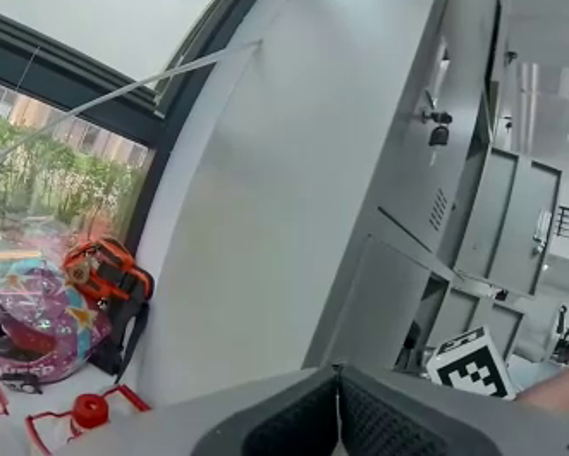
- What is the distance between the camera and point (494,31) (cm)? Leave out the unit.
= 47.3
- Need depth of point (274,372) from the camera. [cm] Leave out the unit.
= 26.3
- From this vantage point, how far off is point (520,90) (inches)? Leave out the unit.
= 133.7
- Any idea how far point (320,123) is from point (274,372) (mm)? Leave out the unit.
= 306
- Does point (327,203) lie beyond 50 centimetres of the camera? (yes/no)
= No.
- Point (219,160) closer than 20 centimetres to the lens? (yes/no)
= No.
